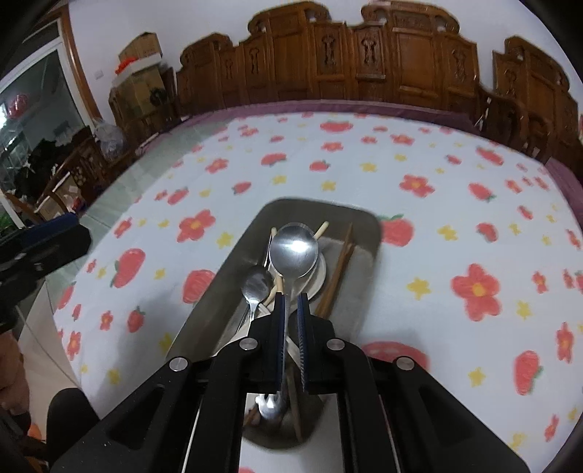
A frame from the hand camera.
Query: which is nearer, the spot at (480, 216) or the spot at (243, 151)
(1) the spot at (480, 216)
(2) the spot at (243, 151)
Result: 1
Query: Range to the spot at (321, 80)?
(1) 33.0 centimetres
(2) 99.2 centimetres
(3) 19.0 centimetres
(4) 57.2 centimetres
Result: 2
Query: Is the spot at (464, 280) or the spot at (430, 370) the nearer one?
(1) the spot at (430, 370)
(2) the spot at (464, 280)
Result: 1
Query: Give the 3D distance separating the spot at (409, 113) and the spot at (243, 151).
(1) 212.0 centimetres
(2) 82.2 centimetres
(3) 51.2 centimetres
(4) 132.0 centimetres
Result: 2
